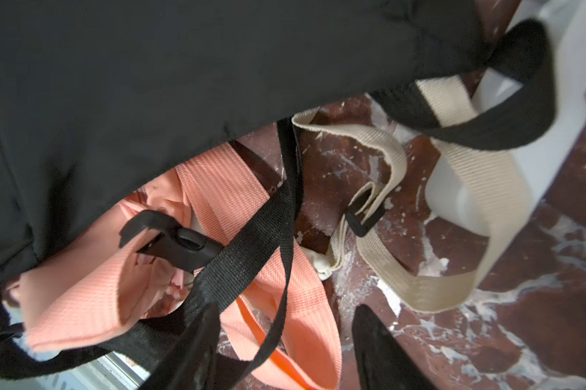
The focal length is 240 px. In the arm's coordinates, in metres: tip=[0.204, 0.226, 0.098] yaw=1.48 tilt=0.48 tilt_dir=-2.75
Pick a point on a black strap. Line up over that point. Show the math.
Black strap: at (516, 59)
Spot straight below the gripper: (309, 252)
Error right in the image ~ 0.101 m
Error up in the image ~ 0.103 m
Image right, in the arm's axes = (cos(yaw), sin(yaw)) = (cos(1.48), sin(1.48)) = (0.091, 0.996)
Image up, in the arm's axes = (-sin(yaw), cos(yaw)) = (-0.996, 0.091)
Move = error right * image right + error up * image up = 0.101 * (0.091, 0.996) + 0.103 * (-0.996, 0.091) = (-0.093, 0.110) m
New position = tip + move = (0.204, 0.226) + (-0.093, 0.110) = (0.111, 0.336) m
Distance to move = sqrt((-0.093)**2 + 0.110**2) = 0.144 m
Lined up before the move (within 0.02 m)? 0.144 >= 0.02, so no
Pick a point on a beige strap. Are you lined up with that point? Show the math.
Beige strap: at (487, 170)
Spot straight below the gripper: (309, 252)
Error right in the image ~ 0.087 m
Error up in the image ~ 0.053 m
Image right, in the arm's axes = (cos(yaw), sin(yaw)) = (cos(1.48), sin(1.48)) = (0.091, 0.996)
Image up, in the arm's axes = (-sin(yaw), cos(yaw)) = (-0.996, 0.091)
Move = error right * image right + error up * image up = 0.087 * (0.091, 0.996) + 0.053 * (-0.996, 0.091) = (-0.045, 0.091) m
New position = tip + move = (0.204, 0.226) + (-0.045, 0.091) = (0.159, 0.317) m
Distance to move = sqrt((-0.045)**2 + 0.091**2) = 0.102 m
Lined up (within 0.02 m)? 0.102 >= 0.02, so no
